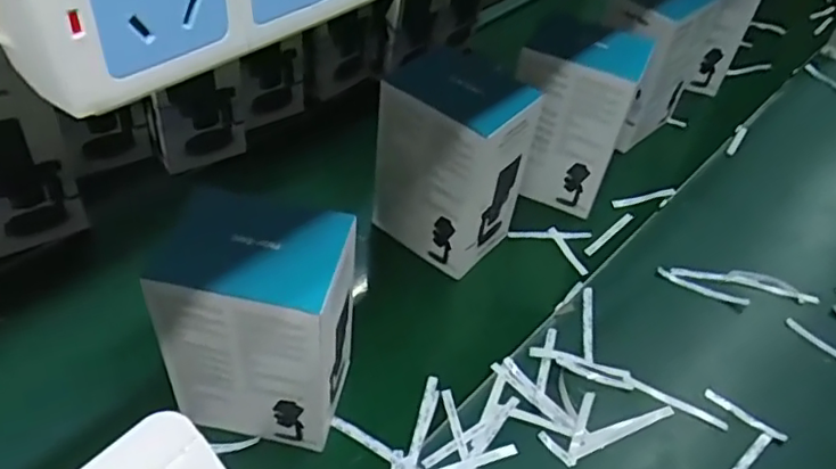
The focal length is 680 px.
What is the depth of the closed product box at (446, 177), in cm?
85.2
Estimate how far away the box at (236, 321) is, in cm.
64.8
